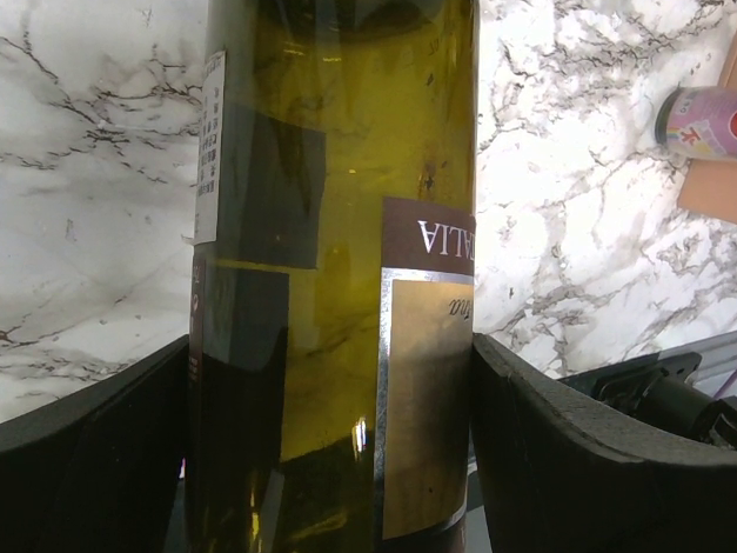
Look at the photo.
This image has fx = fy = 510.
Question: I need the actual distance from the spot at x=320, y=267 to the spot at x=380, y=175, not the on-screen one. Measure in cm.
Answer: approximately 2.3 centimetres

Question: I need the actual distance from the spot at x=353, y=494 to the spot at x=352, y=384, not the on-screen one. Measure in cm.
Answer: approximately 2.3 centimetres

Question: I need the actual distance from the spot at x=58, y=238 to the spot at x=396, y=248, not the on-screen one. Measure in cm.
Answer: approximately 15.6 centimetres

